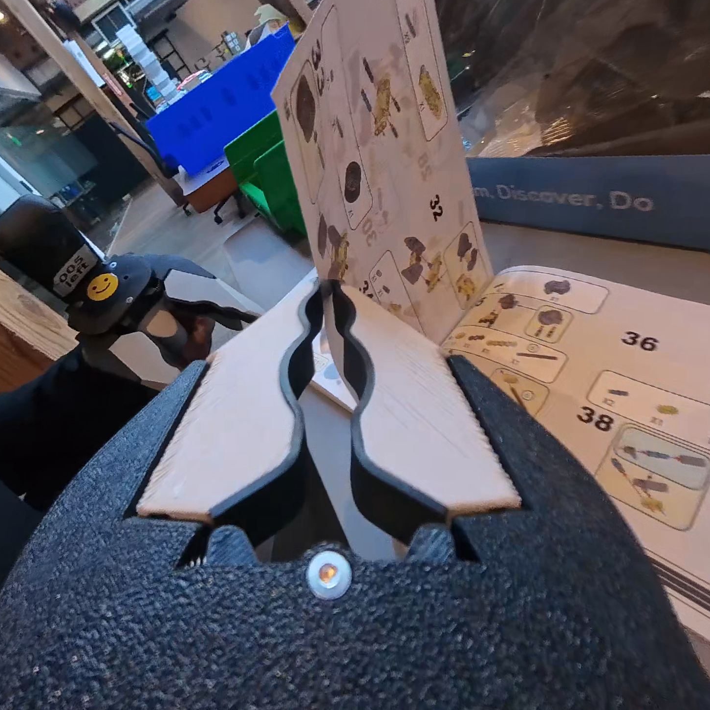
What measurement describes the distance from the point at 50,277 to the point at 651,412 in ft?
1.167

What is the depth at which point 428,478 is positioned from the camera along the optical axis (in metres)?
0.072

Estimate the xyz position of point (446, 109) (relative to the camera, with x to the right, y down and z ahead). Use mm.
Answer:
(36, -102, 157)

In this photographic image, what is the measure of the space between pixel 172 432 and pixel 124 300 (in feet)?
0.865

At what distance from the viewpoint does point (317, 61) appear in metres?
0.108

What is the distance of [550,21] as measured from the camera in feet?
0.806

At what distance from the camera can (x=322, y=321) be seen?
0.427ft

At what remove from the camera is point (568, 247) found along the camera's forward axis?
0.819 ft

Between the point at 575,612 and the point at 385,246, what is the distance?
4.96 inches

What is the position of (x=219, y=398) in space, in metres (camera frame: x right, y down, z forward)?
(-0.030, 0.009, 0.084)

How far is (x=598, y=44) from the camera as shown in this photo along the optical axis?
0.800ft

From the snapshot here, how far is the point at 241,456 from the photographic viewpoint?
72 mm

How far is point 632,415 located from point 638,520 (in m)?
0.042

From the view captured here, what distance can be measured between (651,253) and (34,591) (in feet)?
0.902

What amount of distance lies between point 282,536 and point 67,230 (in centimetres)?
24.2

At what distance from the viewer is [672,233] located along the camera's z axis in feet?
0.683

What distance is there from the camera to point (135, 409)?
0.404 meters

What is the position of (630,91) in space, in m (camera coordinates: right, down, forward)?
(0.142, -0.139, 0.204)
